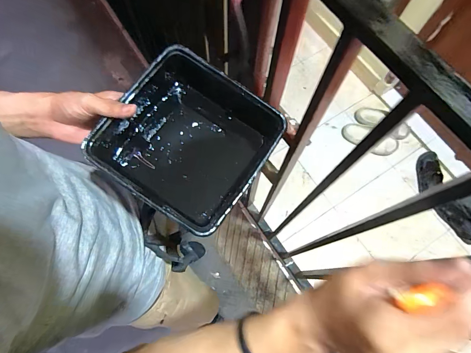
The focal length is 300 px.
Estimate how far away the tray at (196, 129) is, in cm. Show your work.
Opposite edges: (122, 96), (249, 184)
Real size ≈ 21.8 cm
Apparent size = √((249 - 122)² + (184 - 96)²) = 155 px
Depth = focal length · real size / apparent size = 300 · 21.8 / 155 = 42.2 cm
